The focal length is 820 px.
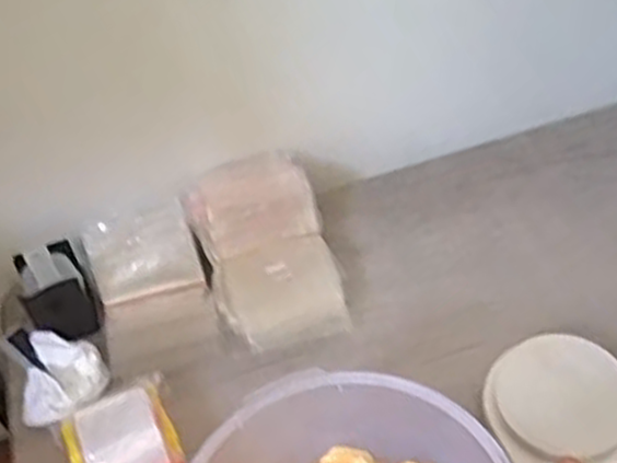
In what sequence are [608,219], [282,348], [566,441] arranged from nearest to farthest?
[566,441]
[282,348]
[608,219]

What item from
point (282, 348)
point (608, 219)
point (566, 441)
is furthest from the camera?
point (608, 219)

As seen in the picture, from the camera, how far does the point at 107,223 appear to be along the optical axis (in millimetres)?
812

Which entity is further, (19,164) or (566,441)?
(19,164)

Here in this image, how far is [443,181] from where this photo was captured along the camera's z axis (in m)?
0.917

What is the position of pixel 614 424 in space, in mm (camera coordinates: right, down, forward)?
(251, 158, 676)

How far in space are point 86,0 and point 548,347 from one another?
59.7cm

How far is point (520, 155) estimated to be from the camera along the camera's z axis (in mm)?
927

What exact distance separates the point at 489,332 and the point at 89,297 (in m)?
0.392

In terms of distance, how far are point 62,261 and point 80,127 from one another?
0.628 ft

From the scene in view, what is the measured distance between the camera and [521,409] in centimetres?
69.1

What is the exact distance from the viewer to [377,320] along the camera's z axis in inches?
31.44

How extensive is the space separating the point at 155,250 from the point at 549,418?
1.323 ft

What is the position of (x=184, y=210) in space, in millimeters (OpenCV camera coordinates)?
(-124, -21, 829)

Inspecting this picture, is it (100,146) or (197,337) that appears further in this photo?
(100,146)

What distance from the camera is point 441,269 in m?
0.844

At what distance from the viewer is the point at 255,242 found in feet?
2.641

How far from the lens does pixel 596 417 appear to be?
0.681 metres

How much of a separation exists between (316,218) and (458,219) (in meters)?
0.159

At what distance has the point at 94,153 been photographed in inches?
35.58

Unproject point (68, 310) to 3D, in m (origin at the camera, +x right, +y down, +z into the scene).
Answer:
(-0.226, 0.074, 0.786)

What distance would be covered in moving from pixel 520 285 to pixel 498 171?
0.156 meters
